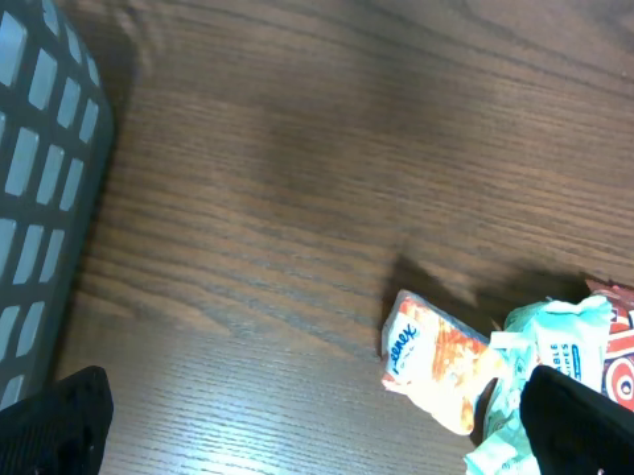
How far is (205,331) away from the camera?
25.5cm

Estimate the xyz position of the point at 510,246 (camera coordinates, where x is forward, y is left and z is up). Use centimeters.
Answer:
(26.4, -11.9, -0.5)

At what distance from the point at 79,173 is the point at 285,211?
114 mm

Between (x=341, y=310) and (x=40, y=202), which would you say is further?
(x=341, y=310)

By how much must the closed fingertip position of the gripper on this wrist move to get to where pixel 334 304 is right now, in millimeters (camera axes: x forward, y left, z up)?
(163, -12, -6)

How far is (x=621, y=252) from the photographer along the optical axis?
26.5 centimetres

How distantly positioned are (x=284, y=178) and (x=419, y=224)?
8.8 cm

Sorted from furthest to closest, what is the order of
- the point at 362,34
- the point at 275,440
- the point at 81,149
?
1. the point at 362,34
2. the point at 275,440
3. the point at 81,149

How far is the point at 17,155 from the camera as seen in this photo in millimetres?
166

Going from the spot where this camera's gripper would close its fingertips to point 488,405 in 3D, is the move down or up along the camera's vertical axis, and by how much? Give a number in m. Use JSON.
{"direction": "down", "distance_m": 0.057}

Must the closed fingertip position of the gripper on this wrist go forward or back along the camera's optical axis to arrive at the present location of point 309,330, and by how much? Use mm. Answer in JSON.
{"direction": "forward", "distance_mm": 161}

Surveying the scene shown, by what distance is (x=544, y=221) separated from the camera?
0.874ft

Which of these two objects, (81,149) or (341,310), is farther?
(341,310)

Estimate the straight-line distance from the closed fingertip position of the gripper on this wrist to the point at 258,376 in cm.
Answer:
16.9

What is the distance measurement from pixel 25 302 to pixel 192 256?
8.8 centimetres

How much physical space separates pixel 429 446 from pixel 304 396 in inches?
3.13

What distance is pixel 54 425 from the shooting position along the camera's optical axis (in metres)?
0.076

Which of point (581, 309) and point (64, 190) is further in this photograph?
point (581, 309)

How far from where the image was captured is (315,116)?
0.270 metres

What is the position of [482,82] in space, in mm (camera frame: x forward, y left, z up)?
(275, -107, 100)

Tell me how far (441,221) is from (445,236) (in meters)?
0.010

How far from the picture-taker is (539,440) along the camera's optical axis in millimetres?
88

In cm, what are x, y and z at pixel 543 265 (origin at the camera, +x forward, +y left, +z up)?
(26.3, -13.9, -1.7)

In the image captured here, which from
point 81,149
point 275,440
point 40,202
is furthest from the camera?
point 275,440

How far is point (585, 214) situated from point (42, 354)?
0.333 m

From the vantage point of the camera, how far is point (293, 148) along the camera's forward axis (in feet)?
0.878

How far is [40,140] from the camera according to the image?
0.178 metres
